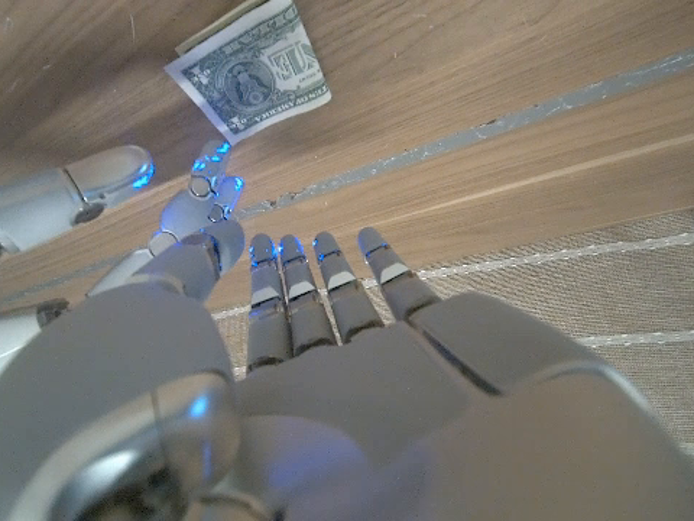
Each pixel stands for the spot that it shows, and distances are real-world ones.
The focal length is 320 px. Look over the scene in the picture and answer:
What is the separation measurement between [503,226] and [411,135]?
0.742 feet

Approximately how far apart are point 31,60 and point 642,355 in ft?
2.048

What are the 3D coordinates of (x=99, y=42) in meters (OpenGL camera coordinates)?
(-0.137, 0.111, -0.161)

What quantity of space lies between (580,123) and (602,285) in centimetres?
26.5

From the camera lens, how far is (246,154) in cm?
25.5

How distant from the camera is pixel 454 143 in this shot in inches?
11.14

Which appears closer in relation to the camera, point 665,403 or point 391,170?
point 391,170

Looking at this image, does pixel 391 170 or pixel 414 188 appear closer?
pixel 391 170

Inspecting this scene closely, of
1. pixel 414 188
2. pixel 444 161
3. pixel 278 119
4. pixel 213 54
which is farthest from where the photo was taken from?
pixel 414 188

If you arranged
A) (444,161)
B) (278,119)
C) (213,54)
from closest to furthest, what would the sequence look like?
(213,54) → (278,119) → (444,161)

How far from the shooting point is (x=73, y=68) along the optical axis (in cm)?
17.0

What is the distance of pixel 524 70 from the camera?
0.756 ft

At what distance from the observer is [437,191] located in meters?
0.344

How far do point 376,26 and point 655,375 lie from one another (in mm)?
475

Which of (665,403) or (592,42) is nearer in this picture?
(592,42)

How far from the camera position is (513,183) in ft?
1.145

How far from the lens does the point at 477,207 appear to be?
1.255 ft

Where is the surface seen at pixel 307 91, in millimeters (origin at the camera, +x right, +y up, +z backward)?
(-26, 96, -202)

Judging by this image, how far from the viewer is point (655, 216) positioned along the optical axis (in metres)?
0.458

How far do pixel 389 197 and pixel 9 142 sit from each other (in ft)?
1.054

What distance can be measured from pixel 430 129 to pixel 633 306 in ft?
1.208

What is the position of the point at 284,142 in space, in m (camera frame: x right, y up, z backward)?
(-0.050, 0.085, -0.250)

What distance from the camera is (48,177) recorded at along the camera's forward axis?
0.099 meters
